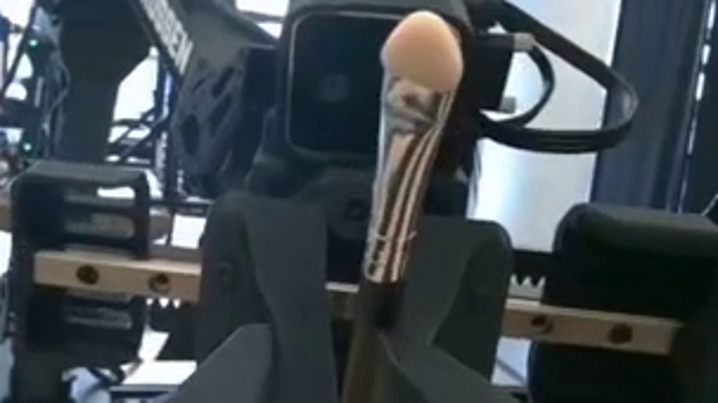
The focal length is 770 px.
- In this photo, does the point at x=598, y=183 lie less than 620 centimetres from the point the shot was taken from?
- yes
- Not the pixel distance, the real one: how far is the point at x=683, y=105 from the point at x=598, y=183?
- Approximately 44.9 centimetres.
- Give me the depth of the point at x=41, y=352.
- Approximately 21.4 centimetres.
